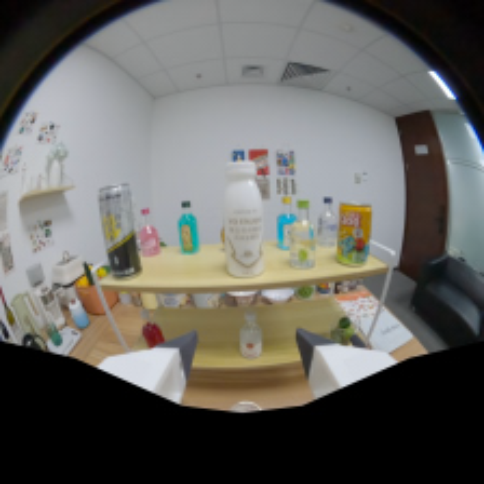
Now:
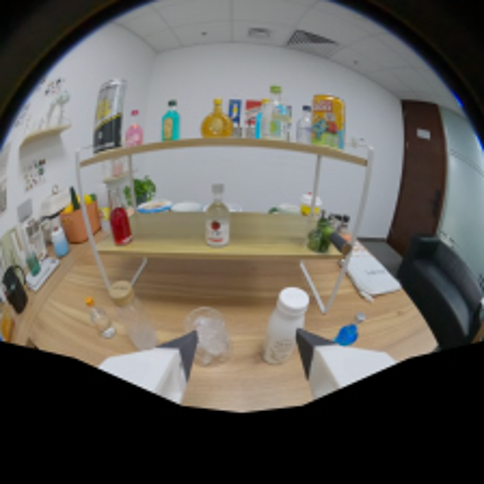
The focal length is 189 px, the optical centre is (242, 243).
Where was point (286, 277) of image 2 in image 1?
hidden
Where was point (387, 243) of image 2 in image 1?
[400, 271]
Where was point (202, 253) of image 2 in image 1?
[238, 366]
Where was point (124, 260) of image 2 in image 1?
hidden
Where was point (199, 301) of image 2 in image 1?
[233, 386]
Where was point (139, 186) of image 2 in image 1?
hidden
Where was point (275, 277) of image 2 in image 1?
hidden
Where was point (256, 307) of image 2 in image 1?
[284, 387]
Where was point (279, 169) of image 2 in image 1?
hidden
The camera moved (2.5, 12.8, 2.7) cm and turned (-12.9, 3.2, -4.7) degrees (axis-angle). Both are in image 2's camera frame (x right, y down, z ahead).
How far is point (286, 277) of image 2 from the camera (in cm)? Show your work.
Same point in image 1: hidden, so can't triangulate
Estimated depth: about 49.6 cm
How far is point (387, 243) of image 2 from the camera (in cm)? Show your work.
Same point in image 1: (400, 271)
Lens distortion: too large to triangulate
Estimated depth: about 242.9 cm
